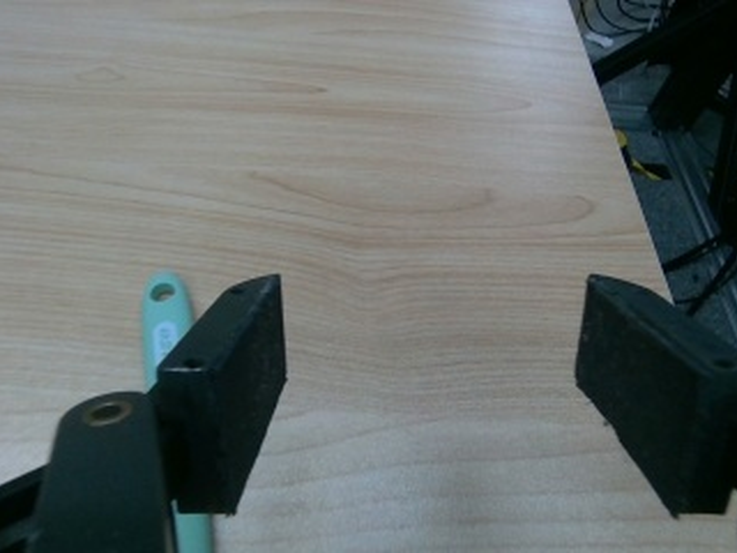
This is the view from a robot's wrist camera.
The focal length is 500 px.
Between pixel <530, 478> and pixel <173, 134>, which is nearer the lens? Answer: pixel <530, 478>
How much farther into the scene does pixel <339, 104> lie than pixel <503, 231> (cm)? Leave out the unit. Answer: 3.7
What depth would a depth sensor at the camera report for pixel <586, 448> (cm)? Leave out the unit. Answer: 14.7
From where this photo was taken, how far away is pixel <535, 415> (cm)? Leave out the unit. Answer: 15.2
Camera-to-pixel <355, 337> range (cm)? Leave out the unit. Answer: 16.4
